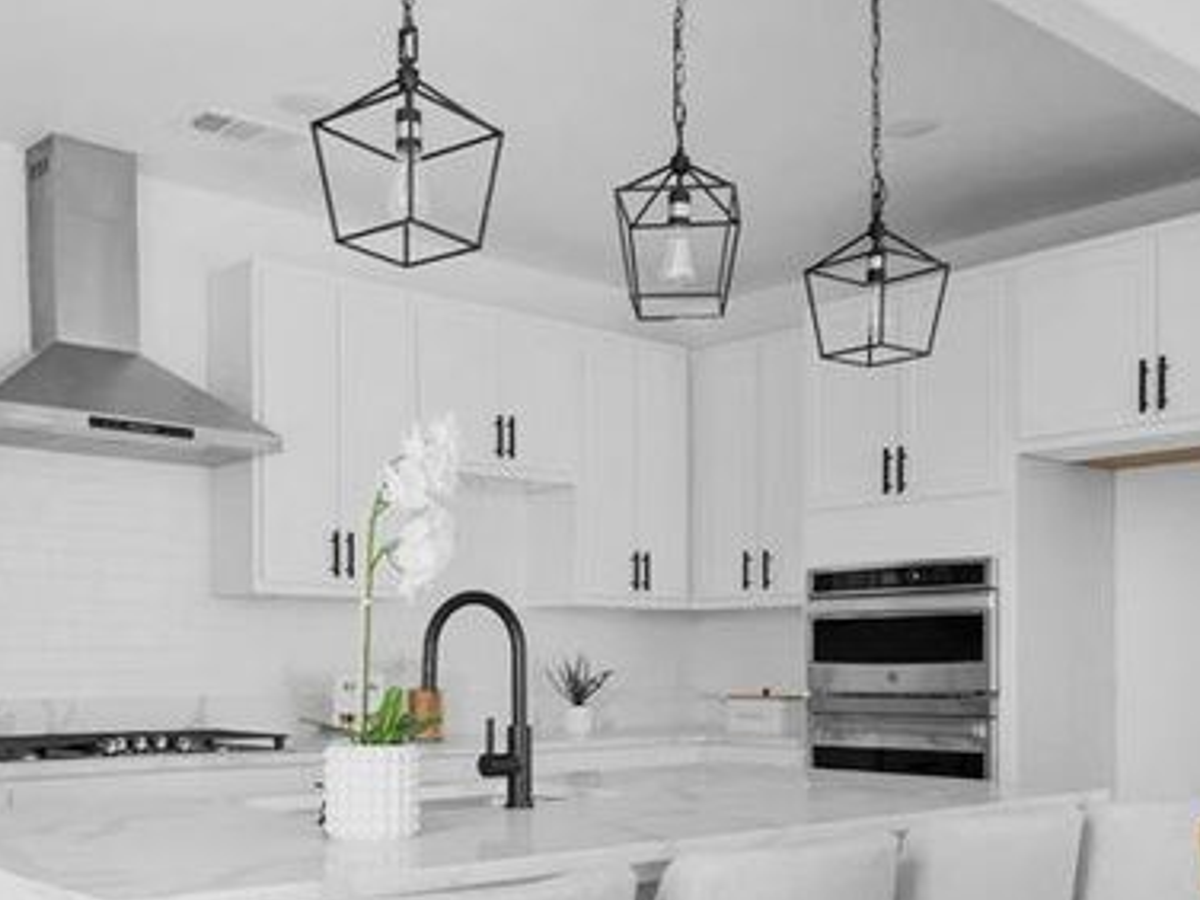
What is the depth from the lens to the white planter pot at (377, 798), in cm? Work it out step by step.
Opposite edges: (370, 742), (370, 843)
Real size across the view: about 15.4 cm
Apparent size = 843 - 742 = 101 px
Focal length: about 1520 px
Distance from the camera = focal length * real size / apparent size = 1520 * 15.4 / 101 = 231.8 cm
